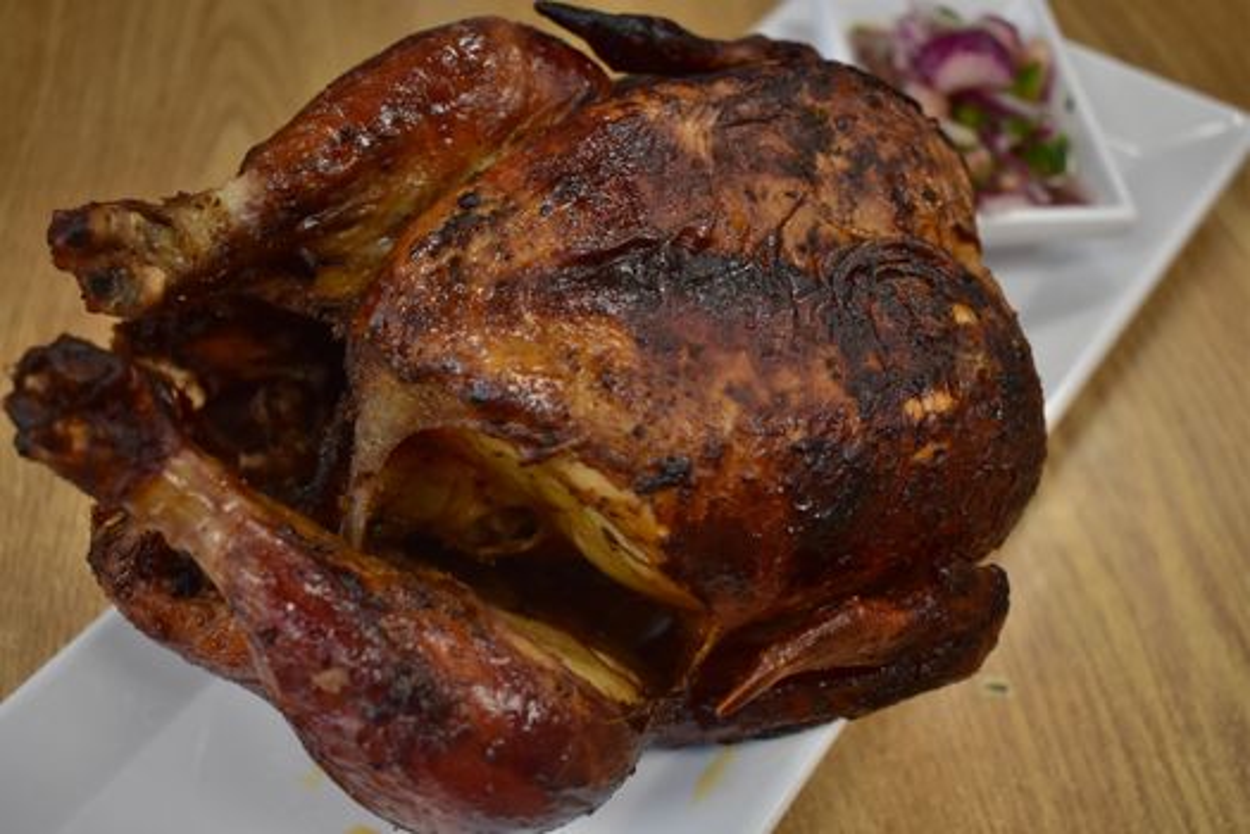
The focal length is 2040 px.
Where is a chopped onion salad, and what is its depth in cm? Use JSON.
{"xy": [979, 98], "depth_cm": 48.2}
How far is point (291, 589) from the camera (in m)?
0.313
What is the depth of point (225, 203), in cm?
34.0
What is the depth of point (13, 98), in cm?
47.1
